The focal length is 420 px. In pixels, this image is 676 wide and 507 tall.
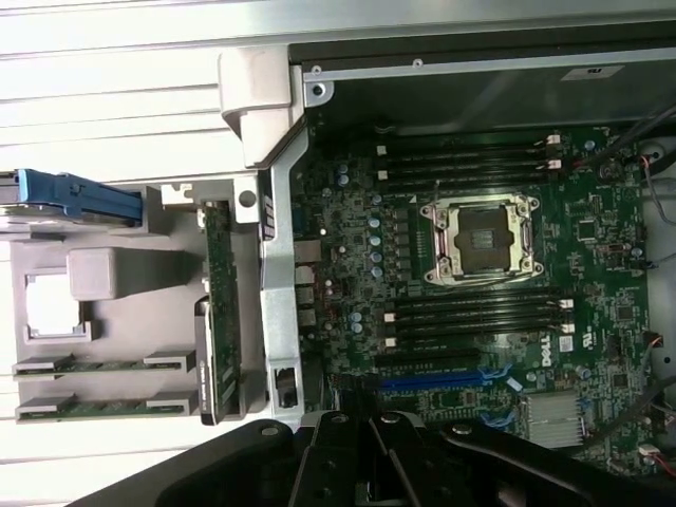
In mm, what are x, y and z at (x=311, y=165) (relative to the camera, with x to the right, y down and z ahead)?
(-22, -79, 350)

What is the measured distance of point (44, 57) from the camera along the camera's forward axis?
1.204ft

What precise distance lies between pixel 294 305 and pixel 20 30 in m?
0.382

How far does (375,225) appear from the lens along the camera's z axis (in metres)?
0.343

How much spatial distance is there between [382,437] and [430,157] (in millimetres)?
288

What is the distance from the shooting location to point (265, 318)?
7.93 inches

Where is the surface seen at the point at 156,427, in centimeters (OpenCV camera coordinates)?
(-16.1, 15.1, 36.9)

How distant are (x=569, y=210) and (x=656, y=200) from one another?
0.064 meters

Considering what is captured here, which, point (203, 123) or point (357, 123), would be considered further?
point (203, 123)

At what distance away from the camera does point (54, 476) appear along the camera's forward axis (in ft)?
1.214

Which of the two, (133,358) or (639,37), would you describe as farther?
(133,358)

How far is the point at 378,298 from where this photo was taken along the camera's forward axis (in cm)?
35.2

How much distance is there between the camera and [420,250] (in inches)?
13.81

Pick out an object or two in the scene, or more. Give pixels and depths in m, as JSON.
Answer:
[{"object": "motherboard", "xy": [466, 265], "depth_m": 0.349}, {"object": "CPU socket", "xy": [483, 243], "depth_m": 0.349}, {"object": "upright green expansion card", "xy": [219, 306], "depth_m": 0.298}]

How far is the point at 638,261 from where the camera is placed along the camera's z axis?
0.353m

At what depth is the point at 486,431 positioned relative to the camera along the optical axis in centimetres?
10.1

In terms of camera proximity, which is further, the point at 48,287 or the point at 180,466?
the point at 48,287

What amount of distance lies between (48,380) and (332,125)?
1.077ft
